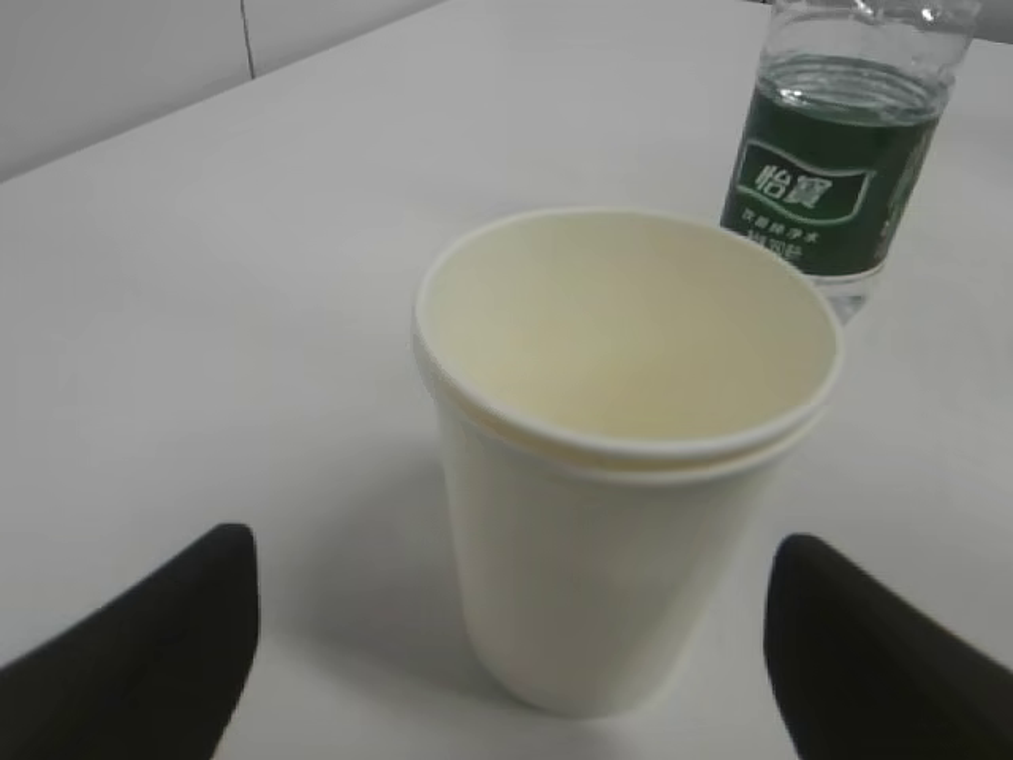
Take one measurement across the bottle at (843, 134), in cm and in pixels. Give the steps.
True size ≈ 5.5 cm
Endpoints: (753, 100), (921, 164)
Size in pixels = sqrt((921 - 753)^2 + (164 - 100)^2) = 180 px
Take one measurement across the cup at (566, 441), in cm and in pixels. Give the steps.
True size ≈ 9.3 cm
Endpoints: (465, 618), (693, 223)
Size in pixels = sqrt((693 - 465)^2 + (618 - 223)^2) = 456 px
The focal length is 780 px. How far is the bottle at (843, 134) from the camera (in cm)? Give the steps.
Depth = focal length * true size / size in pixels = 780 * 5.5 / 180 = 23.8 cm
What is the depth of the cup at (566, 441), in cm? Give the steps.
Depth = focal length * true size / size in pixels = 780 * 9.3 / 456 = 15.9 cm
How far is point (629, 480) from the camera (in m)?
0.108
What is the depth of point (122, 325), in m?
0.265
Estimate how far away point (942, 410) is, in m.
0.250
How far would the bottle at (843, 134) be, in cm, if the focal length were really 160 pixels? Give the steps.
Depth = focal length * true size / size in pixels = 160 * 5.5 / 180 = 4.9 cm
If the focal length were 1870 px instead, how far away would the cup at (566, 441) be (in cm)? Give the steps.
Depth = focal length * true size / size in pixels = 1870 * 9.3 / 456 = 38.1 cm
